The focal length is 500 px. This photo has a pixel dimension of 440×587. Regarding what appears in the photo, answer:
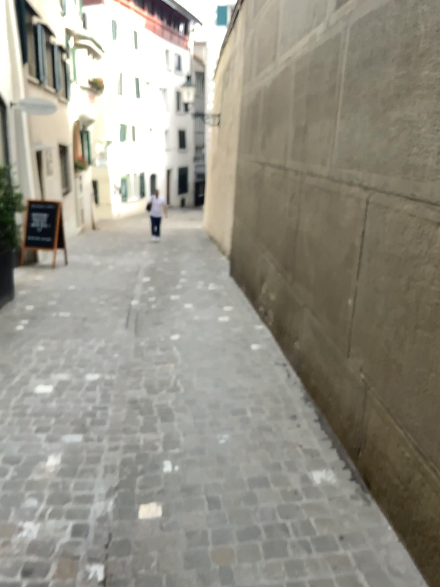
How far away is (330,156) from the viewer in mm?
3004

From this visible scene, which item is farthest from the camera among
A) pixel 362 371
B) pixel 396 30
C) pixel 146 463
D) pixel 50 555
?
pixel 146 463

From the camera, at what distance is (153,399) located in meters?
3.34

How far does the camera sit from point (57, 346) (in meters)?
4.30

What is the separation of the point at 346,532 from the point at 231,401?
52.6 inches

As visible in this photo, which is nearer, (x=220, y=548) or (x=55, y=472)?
(x=220, y=548)

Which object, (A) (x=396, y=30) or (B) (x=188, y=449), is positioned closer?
(A) (x=396, y=30)

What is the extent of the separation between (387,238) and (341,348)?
819 millimetres

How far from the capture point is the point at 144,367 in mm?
3945

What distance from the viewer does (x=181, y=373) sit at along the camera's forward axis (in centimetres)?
380

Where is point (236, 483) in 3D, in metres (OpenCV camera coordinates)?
(0.08, 0.95, 2.39)

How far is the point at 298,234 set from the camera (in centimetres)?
379

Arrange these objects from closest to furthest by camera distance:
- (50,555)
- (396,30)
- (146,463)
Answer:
(50,555)
(396,30)
(146,463)

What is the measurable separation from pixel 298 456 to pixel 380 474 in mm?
534

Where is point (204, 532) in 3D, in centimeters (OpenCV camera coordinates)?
(-6, 102, 206)

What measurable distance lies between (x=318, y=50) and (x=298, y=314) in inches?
72.5

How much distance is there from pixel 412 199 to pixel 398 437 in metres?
0.96

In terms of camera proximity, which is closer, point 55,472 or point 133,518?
point 133,518

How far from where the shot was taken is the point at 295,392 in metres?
3.44

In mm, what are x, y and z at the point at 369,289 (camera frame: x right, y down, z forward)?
(708, 9, 2342)

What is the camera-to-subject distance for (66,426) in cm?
294

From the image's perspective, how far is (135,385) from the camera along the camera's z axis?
11.7 ft

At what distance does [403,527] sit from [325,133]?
223cm
